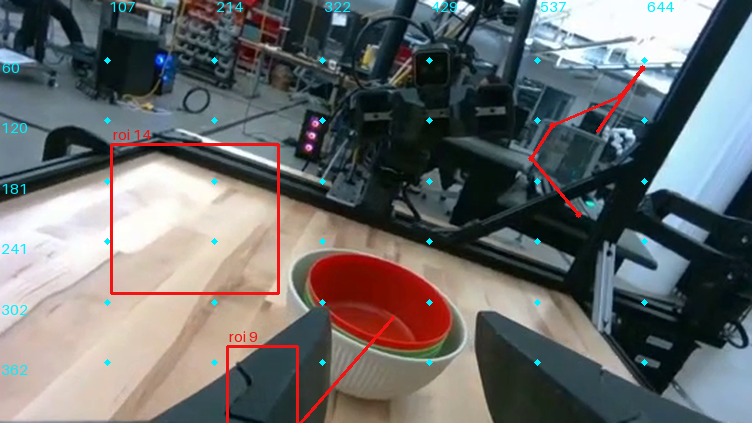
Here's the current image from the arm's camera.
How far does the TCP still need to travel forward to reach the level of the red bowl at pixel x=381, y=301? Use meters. roughly 0.298m
